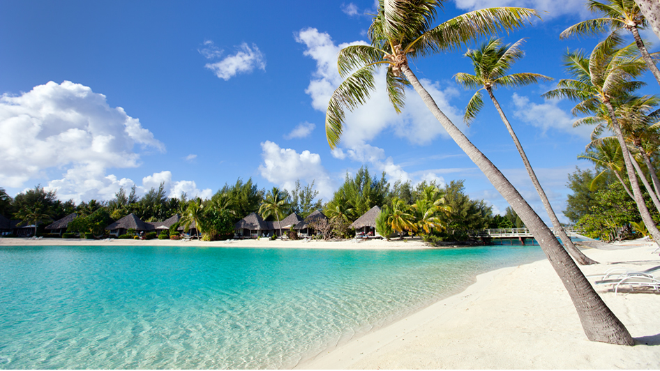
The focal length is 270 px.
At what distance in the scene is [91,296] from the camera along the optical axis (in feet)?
21.4

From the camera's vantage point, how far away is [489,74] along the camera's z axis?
879cm

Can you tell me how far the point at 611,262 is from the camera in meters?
8.13

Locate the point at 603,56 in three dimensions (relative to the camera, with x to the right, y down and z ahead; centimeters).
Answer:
(770, -364, 765)

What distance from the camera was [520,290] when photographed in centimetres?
592

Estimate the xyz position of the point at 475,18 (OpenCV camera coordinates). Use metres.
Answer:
(2.36, -2.71, 4.41)

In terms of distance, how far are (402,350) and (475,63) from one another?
932 cm

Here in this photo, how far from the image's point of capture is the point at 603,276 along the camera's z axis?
17.4 ft

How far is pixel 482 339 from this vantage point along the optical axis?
3.15m

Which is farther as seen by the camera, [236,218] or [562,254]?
[236,218]

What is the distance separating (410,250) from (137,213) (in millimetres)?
38142

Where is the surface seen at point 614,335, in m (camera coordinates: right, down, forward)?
(2.53, 1.33, 2.42)

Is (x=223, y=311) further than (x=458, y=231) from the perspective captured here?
No

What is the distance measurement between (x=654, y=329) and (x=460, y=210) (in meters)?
26.5

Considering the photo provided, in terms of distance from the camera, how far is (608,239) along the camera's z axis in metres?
18.2

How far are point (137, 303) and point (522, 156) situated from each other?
35.7 feet

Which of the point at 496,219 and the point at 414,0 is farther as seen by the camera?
the point at 496,219

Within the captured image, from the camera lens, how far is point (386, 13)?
445cm

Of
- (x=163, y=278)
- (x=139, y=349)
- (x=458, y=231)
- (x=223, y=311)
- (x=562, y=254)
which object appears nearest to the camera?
(x=562, y=254)

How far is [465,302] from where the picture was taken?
5551 millimetres

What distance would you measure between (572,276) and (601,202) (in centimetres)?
2171

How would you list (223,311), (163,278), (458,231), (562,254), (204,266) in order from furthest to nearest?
1. (458,231)
2. (204,266)
3. (163,278)
4. (223,311)
5. (562,254)

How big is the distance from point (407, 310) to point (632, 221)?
20261mm
